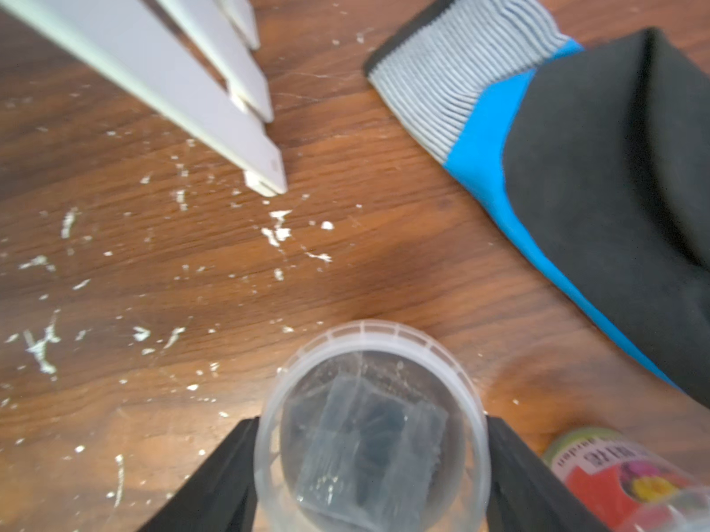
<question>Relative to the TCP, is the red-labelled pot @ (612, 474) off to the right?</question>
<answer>yes</answer>
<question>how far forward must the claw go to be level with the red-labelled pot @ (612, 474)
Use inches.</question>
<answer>0.3</answer>
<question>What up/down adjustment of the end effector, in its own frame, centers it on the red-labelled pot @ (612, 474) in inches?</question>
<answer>1.2 down</answer>
